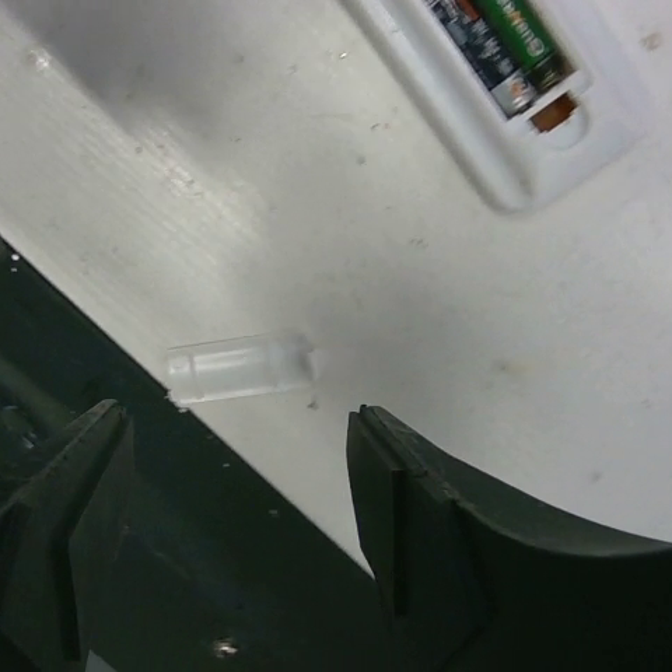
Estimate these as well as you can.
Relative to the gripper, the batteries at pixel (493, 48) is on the right.
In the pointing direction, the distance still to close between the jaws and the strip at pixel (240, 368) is 0.057 m.
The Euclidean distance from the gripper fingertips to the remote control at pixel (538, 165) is 0.110 m.
